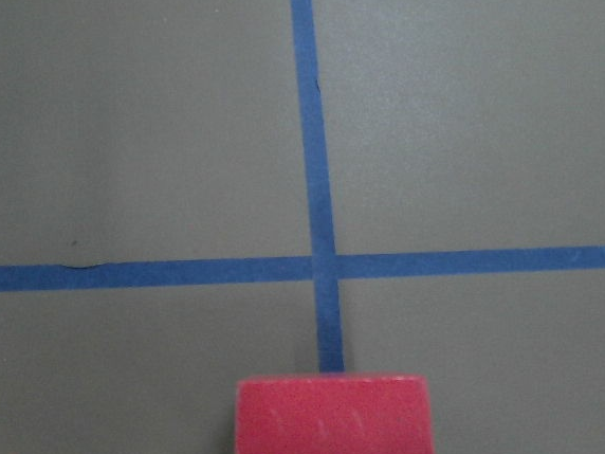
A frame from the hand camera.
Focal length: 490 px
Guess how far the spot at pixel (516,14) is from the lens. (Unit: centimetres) 24.0
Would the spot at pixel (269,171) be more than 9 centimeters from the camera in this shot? Yep.
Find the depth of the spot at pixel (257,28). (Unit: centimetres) 22.4
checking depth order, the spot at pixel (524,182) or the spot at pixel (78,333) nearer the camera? spot at pixel (78,333)
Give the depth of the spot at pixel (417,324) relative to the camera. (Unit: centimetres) 20.0
